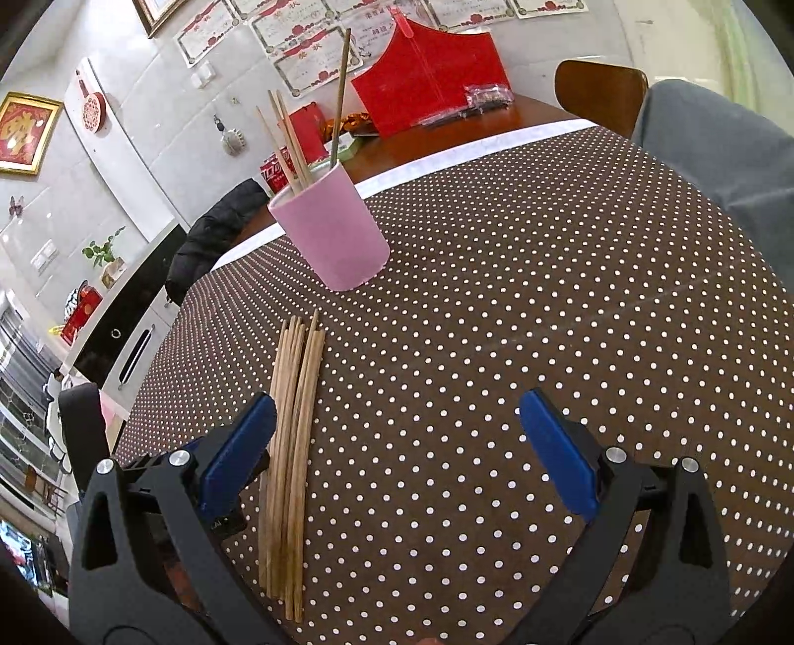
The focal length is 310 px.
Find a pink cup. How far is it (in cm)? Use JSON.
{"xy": [326, 220], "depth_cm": 25.5}
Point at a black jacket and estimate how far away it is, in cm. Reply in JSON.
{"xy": [213, 233], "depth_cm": 72.9}
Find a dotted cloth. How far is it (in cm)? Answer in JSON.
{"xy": [566, 265], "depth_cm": 20.3}
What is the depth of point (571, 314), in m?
0.176
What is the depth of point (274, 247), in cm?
49.0
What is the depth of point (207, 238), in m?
0.712
